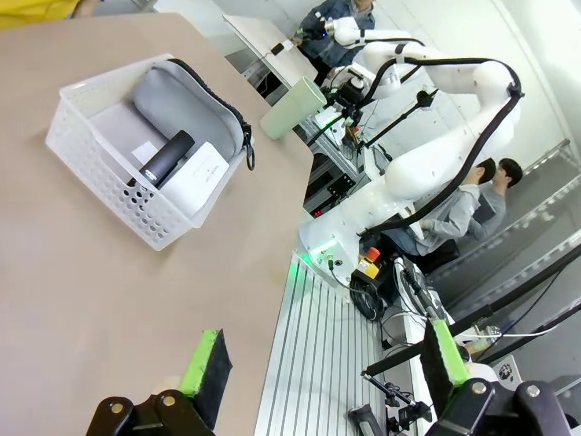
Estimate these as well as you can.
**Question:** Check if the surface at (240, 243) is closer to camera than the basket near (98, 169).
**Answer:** No.

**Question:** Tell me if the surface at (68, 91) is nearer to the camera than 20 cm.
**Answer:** No.

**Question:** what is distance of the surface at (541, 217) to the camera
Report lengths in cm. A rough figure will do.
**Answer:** 240 cm, roughly.

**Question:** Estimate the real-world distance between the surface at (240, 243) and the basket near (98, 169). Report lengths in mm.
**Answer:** roughly 252 mm

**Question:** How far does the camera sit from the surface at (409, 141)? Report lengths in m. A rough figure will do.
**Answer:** About 2.72 m from the camera.

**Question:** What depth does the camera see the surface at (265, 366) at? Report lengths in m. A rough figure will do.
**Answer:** Around 0.43 m.

